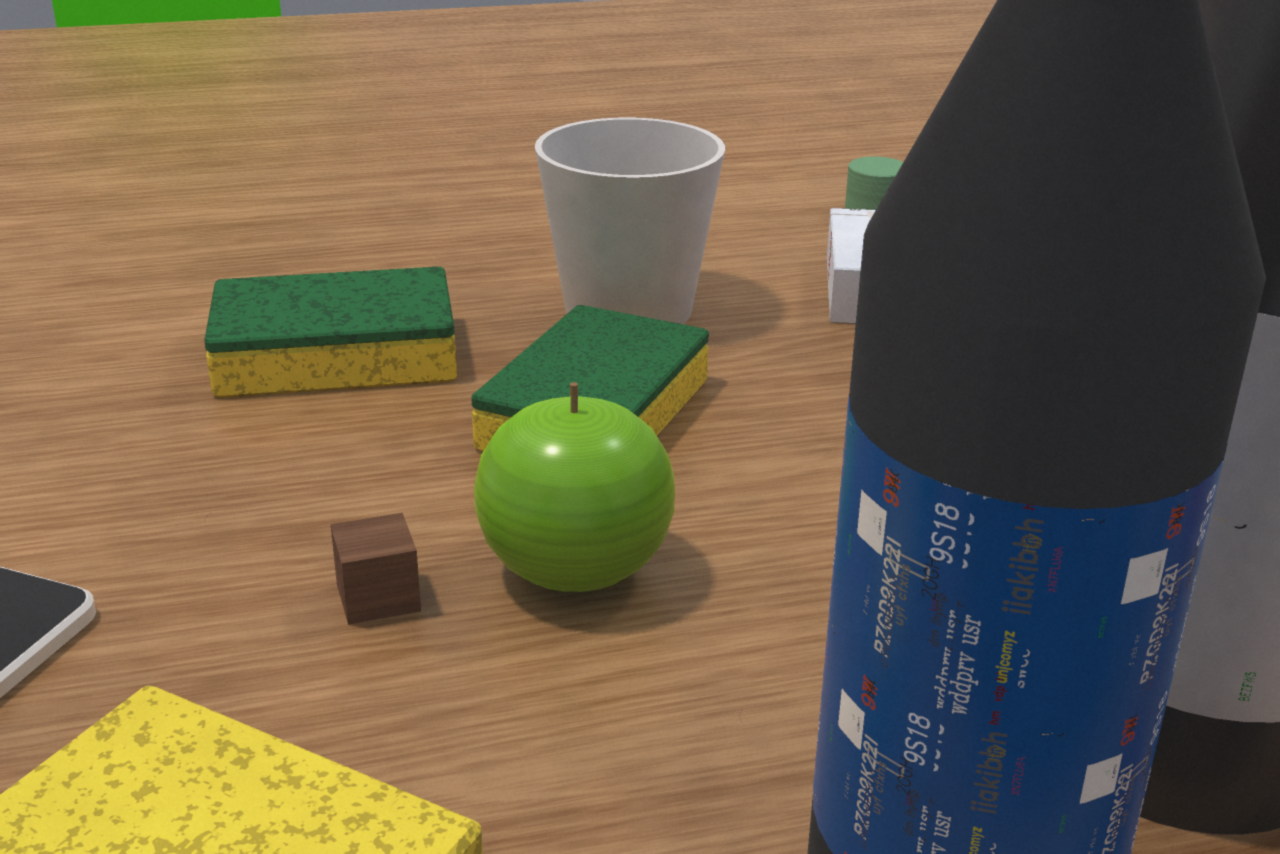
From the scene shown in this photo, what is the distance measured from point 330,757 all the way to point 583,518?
0.106m

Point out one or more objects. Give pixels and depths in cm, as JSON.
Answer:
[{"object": "cube", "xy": [376, 568], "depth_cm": 48.0}]

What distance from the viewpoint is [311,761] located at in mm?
368

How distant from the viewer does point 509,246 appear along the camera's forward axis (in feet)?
2.563

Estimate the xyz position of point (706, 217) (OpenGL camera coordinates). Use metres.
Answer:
(0.030, 0.096, -0.671)

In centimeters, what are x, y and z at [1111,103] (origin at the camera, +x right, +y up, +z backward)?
(8.0, 5.5, -25.0)

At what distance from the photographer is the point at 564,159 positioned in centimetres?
69.7

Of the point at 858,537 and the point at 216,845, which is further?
the point at 216,845

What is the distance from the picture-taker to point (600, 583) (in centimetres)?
48.6

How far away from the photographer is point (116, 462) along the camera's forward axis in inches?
22.74

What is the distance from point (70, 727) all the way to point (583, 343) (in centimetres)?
26.3

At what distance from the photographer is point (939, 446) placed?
27.6cm

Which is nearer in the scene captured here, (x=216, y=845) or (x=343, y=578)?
(x=216, y=845)

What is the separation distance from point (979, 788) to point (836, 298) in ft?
1.351

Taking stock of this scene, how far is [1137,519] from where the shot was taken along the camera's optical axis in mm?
274

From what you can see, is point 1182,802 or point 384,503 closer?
point 1182,802

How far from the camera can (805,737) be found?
1.443ft

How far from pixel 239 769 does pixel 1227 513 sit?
0.253 m
